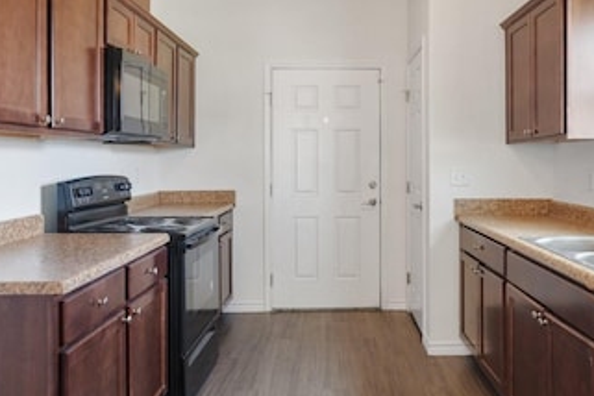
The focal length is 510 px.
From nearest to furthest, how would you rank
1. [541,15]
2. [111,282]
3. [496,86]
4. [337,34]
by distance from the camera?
1. [111,282]
2. [541,15]
3. [496,86]
4. [337,34]

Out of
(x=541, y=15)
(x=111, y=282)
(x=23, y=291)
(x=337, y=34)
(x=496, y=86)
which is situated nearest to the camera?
(x=23, y=291)

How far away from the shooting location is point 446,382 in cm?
300

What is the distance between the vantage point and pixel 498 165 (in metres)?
3.27

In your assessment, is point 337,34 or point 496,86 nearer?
point 496,86

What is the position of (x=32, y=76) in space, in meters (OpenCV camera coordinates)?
(-1.01, -0.48, 2.03)

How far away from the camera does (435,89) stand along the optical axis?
3.26 metres

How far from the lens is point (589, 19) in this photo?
2.33m

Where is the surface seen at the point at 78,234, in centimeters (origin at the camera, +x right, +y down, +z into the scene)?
(-108, 17, 269)

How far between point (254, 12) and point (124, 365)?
300cm

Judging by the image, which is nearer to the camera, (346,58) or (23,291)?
(23,291)

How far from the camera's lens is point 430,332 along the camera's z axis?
134 inches

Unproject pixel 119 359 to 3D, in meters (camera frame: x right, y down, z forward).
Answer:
(-0.69, 0.63, 2.14)

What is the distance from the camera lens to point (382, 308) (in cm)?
430

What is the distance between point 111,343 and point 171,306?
0.63m

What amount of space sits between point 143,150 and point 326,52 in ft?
5.45

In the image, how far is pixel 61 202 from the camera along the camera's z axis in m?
2.75

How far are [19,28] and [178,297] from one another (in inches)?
56.1

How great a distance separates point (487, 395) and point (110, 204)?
244cm

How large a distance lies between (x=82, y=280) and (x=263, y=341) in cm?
213

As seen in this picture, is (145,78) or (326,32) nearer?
(145,78)

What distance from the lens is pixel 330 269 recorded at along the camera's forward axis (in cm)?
434

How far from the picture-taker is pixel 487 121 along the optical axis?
3.26 meters
